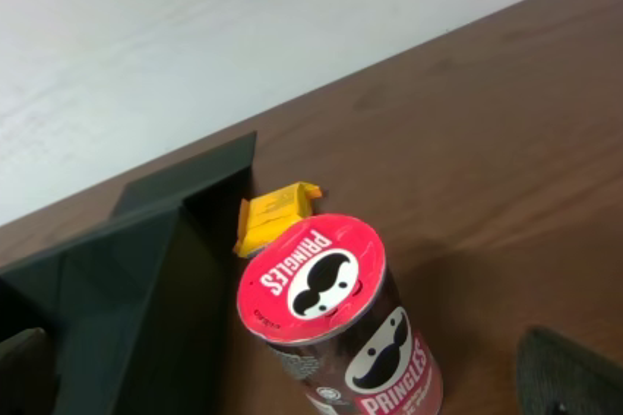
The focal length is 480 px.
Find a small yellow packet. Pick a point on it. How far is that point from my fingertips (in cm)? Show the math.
Where the fingertips would meet: pixel (277, 365), depth ≈ 9.5 cm
Small yellow packet: pixel (271, 212), depth ≈ 39.8 cm
Ahead = object depth - fingertip depth = 39.8 - 9.5 = 30.3 cm
Right of the fingertips ≈ -0.5 cm
Down from the fingertips ≈ -1.7 cm
Total distance = √(ahead² + right² + down²) = √(30.3² + (-0.5)² + (-1.7)²) = 30.4 cm
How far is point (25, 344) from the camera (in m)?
0.087
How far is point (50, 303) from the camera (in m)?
0.441
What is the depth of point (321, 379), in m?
0.196
